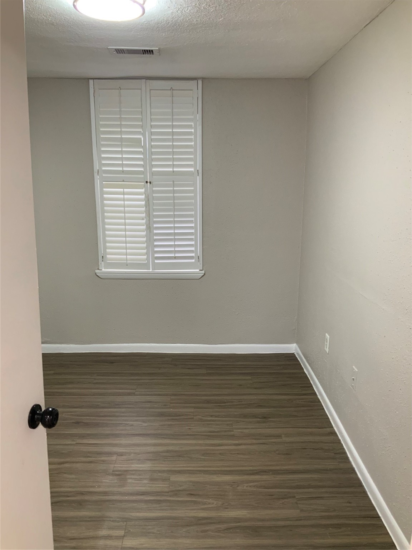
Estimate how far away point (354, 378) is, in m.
2.556
